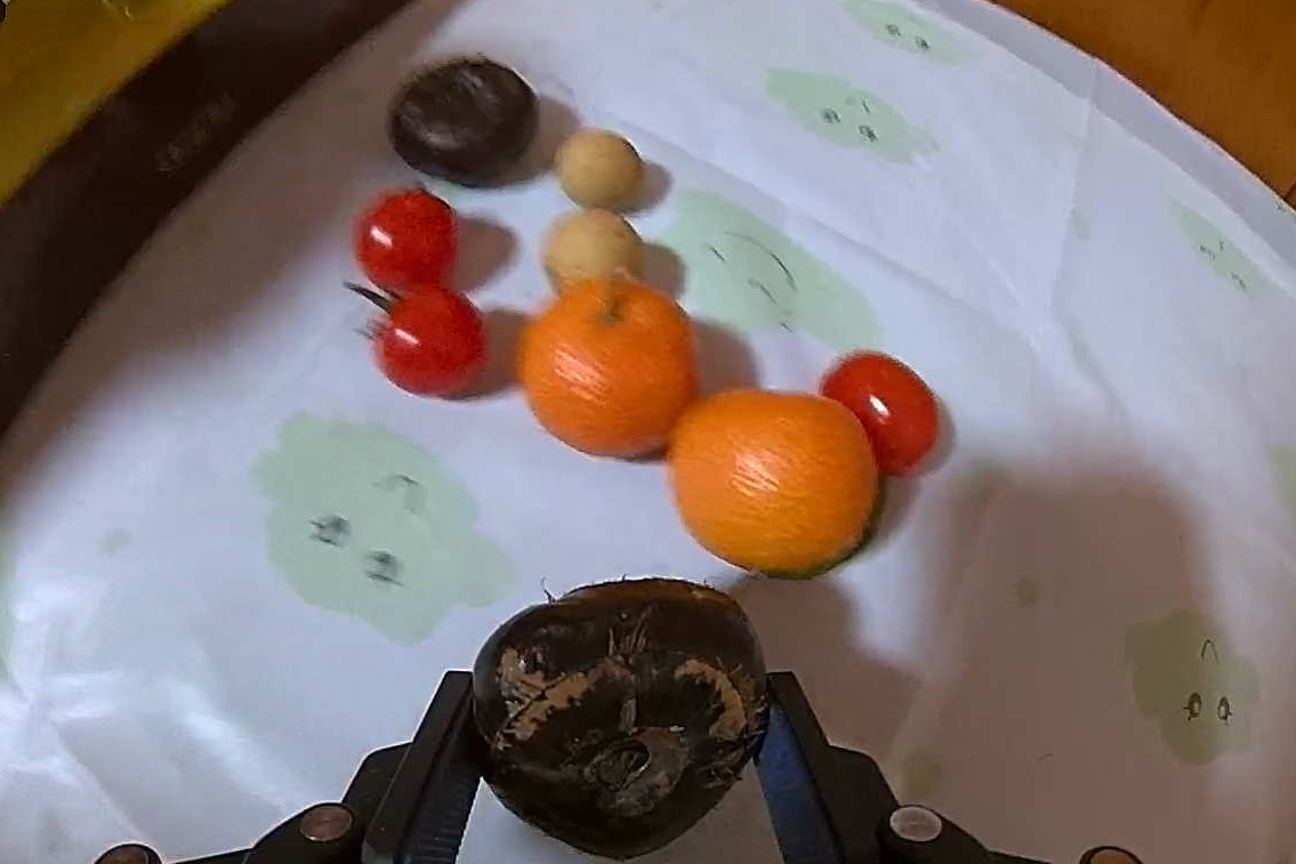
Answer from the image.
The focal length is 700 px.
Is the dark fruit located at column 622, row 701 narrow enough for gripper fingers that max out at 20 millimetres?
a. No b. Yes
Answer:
a
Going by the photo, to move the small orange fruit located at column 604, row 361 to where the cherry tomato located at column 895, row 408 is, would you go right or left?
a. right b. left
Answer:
a
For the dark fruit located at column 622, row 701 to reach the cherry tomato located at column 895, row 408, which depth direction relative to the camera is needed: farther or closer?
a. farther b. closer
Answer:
a
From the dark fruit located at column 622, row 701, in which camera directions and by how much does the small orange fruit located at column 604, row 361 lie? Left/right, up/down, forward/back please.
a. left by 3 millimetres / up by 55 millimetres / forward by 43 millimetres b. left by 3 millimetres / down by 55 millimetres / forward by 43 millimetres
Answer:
a
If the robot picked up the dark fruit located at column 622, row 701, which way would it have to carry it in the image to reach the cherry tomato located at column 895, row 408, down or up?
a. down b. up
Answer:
b
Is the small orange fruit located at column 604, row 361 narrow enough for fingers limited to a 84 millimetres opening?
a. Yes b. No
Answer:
a
